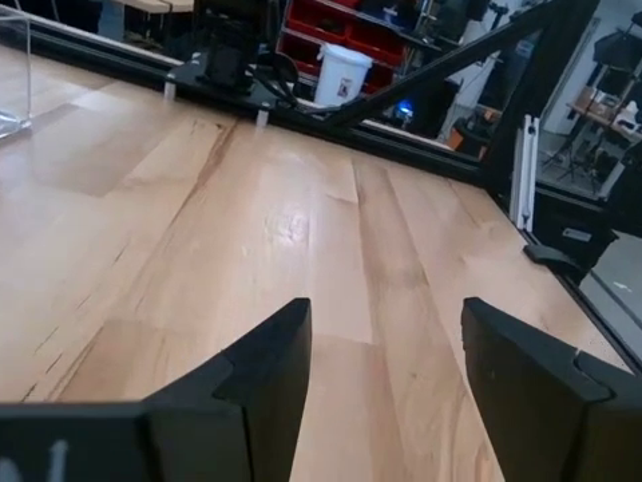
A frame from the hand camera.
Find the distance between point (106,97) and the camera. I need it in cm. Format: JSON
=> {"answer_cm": 44.9}
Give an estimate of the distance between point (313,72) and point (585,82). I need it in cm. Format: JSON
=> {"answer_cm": 250.7}
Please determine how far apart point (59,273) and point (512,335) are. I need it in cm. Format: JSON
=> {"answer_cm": 22.0}
